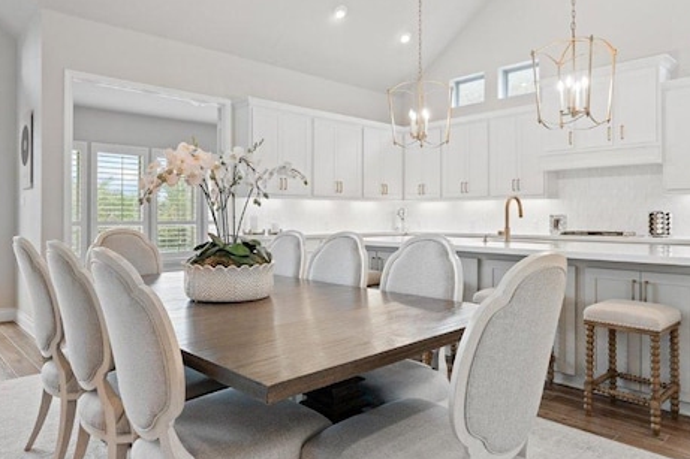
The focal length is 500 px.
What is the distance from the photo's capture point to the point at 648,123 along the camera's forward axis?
498 centimetres

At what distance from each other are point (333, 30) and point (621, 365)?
460 centimetres

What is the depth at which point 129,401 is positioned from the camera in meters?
1.39

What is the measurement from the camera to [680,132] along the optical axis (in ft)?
15.9

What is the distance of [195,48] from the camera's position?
5.24 metres

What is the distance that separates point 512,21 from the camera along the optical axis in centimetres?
643

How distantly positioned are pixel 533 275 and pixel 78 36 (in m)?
4.76

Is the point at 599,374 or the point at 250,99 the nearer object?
the point at 599,374

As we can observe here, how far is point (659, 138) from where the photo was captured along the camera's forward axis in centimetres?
494

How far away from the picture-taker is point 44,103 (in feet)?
14.2

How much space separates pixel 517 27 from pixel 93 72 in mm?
5051

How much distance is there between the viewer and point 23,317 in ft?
16.8

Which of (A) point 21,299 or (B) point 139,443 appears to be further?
(A) point 21,299

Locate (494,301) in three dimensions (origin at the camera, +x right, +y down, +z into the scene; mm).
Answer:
(337, 160, 1129)

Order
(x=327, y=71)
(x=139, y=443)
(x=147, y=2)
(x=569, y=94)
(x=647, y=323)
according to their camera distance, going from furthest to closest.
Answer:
(x=327, y=71) → (x=147, y=2) → (x=569, y=94) → (x=647, y=323) → (x=139, y=443)

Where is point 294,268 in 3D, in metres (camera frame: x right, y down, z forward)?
(-0.32, 0.24, 3.18)

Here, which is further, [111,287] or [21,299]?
[21,299]

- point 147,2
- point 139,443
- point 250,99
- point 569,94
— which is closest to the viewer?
point 139,443

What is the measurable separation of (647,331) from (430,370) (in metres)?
1.28

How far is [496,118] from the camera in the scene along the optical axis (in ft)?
20.6

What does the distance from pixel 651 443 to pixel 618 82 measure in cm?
393

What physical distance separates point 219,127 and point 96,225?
10.6ft

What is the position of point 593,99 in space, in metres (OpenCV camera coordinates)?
(2.69, -1.42, 5.34)
